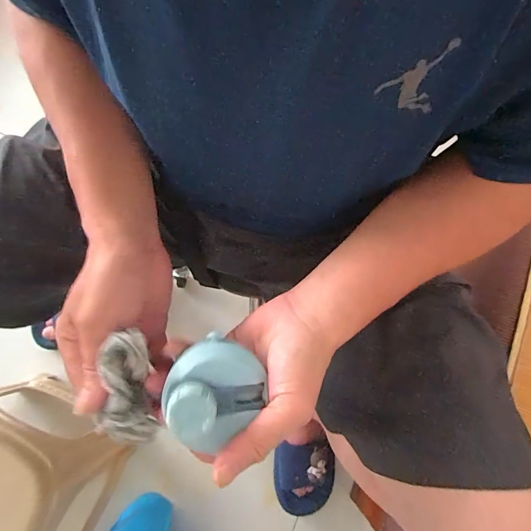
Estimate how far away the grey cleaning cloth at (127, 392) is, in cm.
25.4
